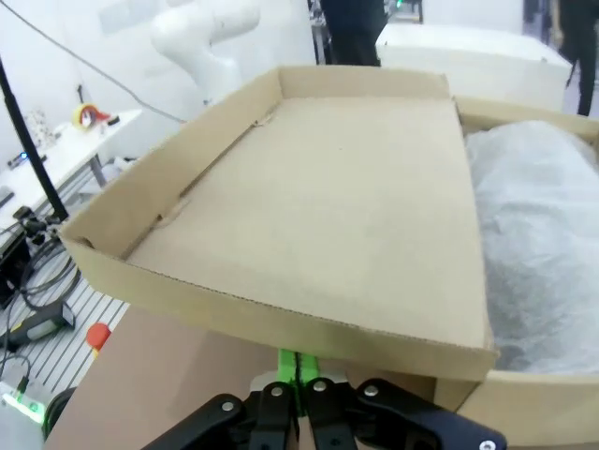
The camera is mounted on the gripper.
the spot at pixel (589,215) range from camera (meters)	0.20
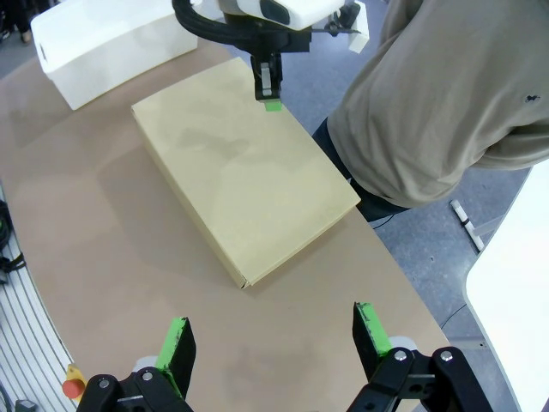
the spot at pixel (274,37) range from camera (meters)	0.28
